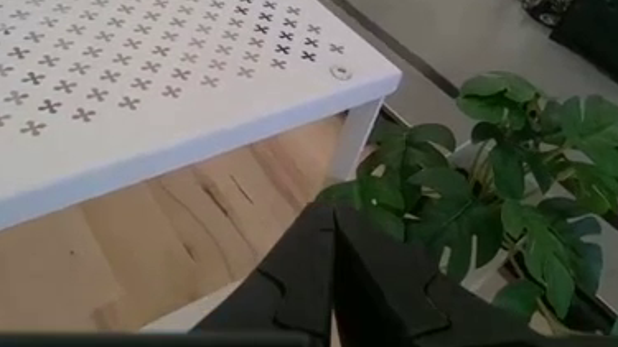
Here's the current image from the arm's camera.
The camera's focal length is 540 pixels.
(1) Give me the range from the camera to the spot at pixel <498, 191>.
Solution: Roughly 0.273 metres from the viewpoint.
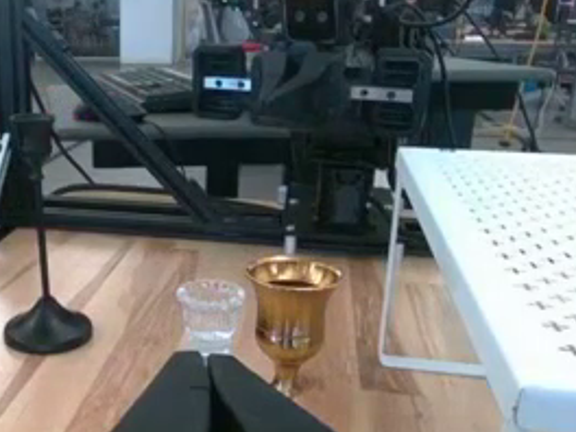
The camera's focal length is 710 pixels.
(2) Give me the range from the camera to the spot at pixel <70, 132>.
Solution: Roughly 0.847 metres from the viewpoint.
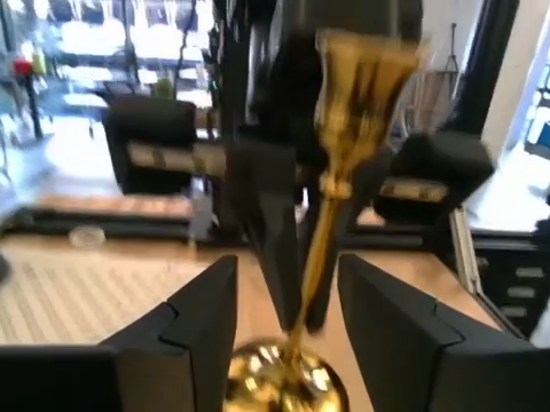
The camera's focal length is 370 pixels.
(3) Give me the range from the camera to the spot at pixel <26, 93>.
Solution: Roughly 4.070 metres from the viewpoint.
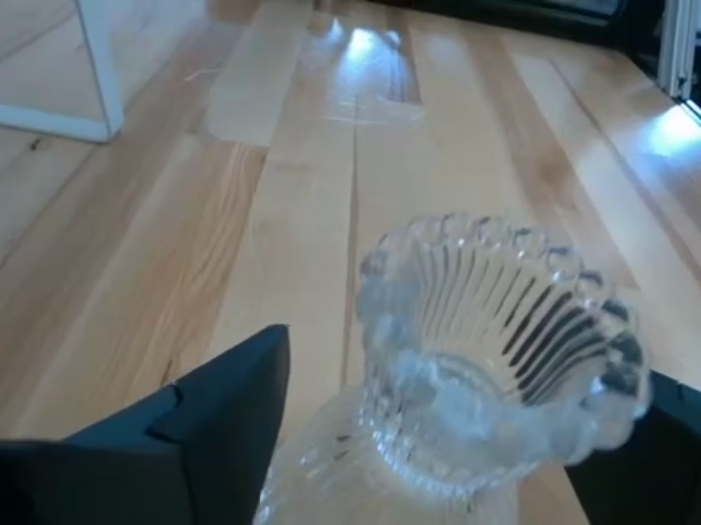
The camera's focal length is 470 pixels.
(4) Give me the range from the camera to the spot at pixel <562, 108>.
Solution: Roughly 0.359 metres from the viewpoint.
